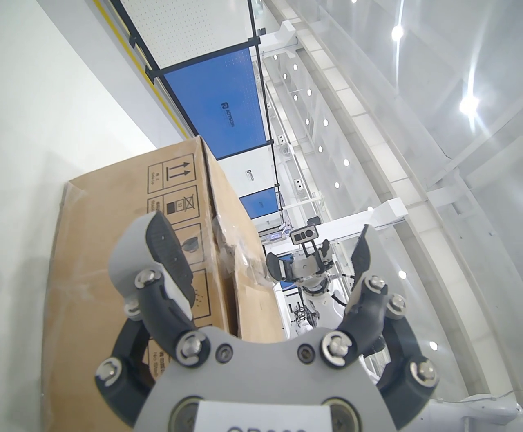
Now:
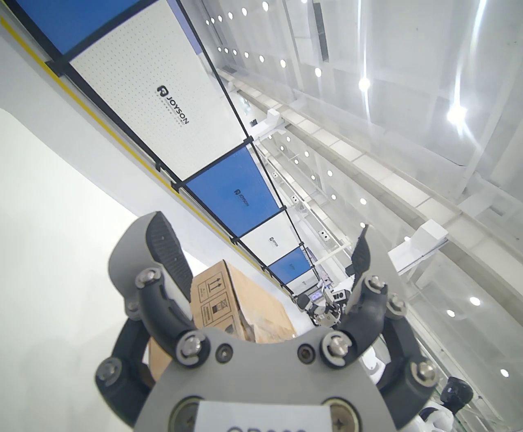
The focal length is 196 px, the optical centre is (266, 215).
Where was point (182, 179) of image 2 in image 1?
[160, 66]
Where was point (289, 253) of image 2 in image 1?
[262, 191]
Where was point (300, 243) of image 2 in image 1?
[276, 184]
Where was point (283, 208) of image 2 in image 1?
[270, 142]
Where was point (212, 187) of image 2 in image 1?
[196, 89]
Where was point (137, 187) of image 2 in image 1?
[99, 57]
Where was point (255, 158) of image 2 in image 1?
[256, 74]
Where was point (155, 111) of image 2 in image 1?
out of view
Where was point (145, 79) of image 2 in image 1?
out of view
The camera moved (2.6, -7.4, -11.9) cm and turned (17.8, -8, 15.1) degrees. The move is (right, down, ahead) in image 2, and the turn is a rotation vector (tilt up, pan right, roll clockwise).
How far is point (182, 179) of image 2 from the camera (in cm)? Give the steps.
Same point in image 1: (160, 66)
Lens distortion: too large to triangulate
Depth: about 245.9 cm
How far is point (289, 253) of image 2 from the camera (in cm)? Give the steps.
Same point in image 1: (262, 191)
Lens distortion: small
With the camera's turn undone = (262, 191) rotated by (-17.8, 8, -15.1) degrees = (291, 250)
Disparity in y = 250 - 253 = -3 px, too small to triangulate
Depth: about 443.2 cm
